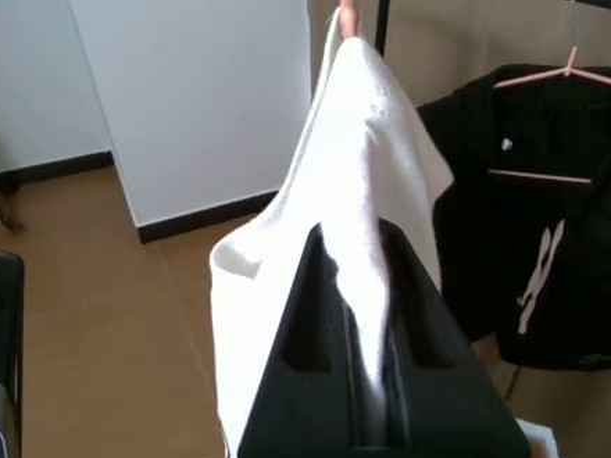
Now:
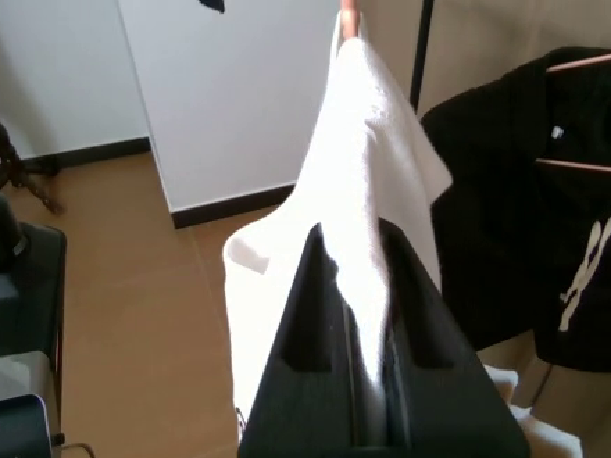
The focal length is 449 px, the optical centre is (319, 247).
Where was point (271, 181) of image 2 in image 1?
[238, 192]
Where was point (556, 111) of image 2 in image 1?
[504, 124]
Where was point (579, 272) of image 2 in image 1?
[533, 277]
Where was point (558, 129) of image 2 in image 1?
[507, 141]
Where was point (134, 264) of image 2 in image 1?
[99, 281]
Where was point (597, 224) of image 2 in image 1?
[547, 230]
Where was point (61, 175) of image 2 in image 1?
[20, 192]
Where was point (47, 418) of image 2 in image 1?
[7, 452]
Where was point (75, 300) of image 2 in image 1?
[38, 321]
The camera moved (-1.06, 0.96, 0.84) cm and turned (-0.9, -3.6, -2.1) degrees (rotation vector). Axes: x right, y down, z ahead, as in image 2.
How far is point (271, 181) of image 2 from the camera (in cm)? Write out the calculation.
In image 1: (238, 192)
Lens distortion: small
Corrected for the turn = (238, 192) rotated by (0.9, 3.6, 2.1) degrees = (269, 183)
Parallax in x = 269 − 271 = -2 px, too small to triangulate
Estimated depth ≈ 209.8 cm
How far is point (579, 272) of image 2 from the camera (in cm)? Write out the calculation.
In image 1: (533, 277)
Lens distortion: small
Corrected for the turn = (533, 277) rotated by (0.9, 3.6, 2.1) degrees = (567, 279)
Parallax in x = 567 − 579 = -12 px
Pixels from centre = 567 − 319 = 248 px
Depth = (focal length × move right − pixels from centre × move ahead) ÷ parallax = (449 × (-1.06) − 248 × 0.84) ÷ (-12) = (-475.94 − 208.32) ÷ (-12) = -684.26 ÷ (-12) = 57.0 cm
